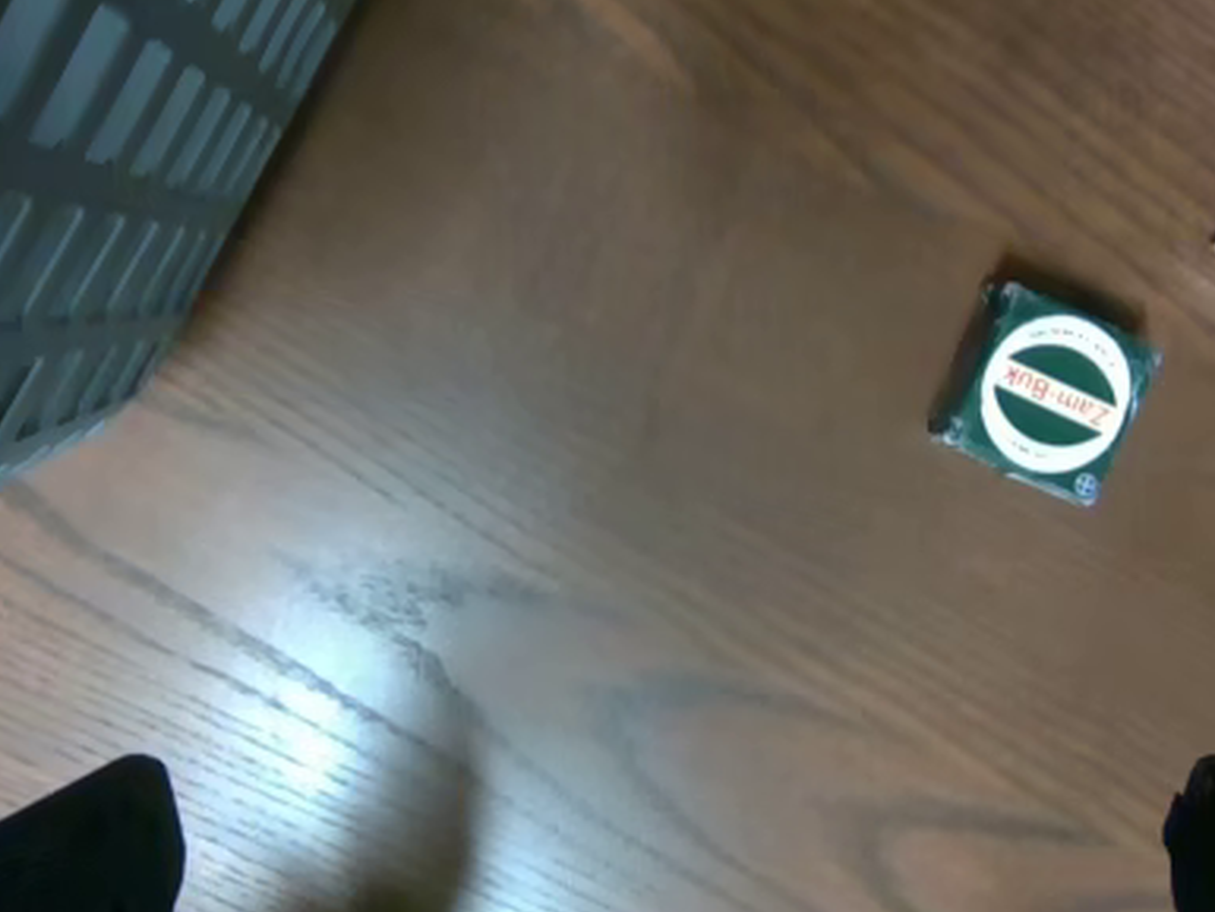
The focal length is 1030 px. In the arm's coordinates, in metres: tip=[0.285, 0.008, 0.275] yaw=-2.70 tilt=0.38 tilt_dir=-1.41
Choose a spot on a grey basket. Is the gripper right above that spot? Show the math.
Grey basket: pixel (61, 58)
Where the gripper would land: (578, 478)
Gap right in the image ~ -0.094 m
Gap up in the image ~ 0.094 m
Image right, in the arm's axes = (cos(yaw), sin(yaw)) = (cos(-2.70), sin(-2.70)) = (-0.904, -0.427)
Image up, in the arm's axes = (-sin(yaw), cos(yaw)) = (0.427, -0.904)
Move = gap right * image right + gap up * image up = -0.094 * (-0.904, -0.427) + 0.094 * (0.427, -0.904) = (0.125, -0.045) m
Goal = tip + move = (0.285, 0.008) + (0.125, -0.045) = (0.410, -0.037) m
Distance to move = sqrt(0.125**2 + (-0.045)**2) = 0.133 m
Lined up (within 0.02 m)? 0.133 >= 0.02, so no
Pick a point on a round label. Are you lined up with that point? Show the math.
Round label: pixel (1055, 377)
Where the gripper would land: (578, 478)
Gap right in the image ~ 0.167 m
Gap up in the image ~ 0.040 m
Image right, in the arm's axes = (cos(yaw), sin(yaw)) = (cos(-2.70), sin(-2.70)) = (-0.904, -0.427)
Image up, in the arm's axes = (-sin(yaw), cos(yaw)) = (0.427, -0.904)
Move = gap right * image right + gap up * image up = 0.167 * (-0.904, -0.427) + 0.040 * (0.427, -0.904) = (-0.134, -0.107) m
Goal = tip + move = (0.285, 0.008) + (-0.134, -0.107) = (0.151, -0.099) m
Distance to move = sqrt((-0.134)**2 + (-0.107)**2) = 0.171 m
Lined up (within 0.02 m)? 0.171 >= 0.02, so no
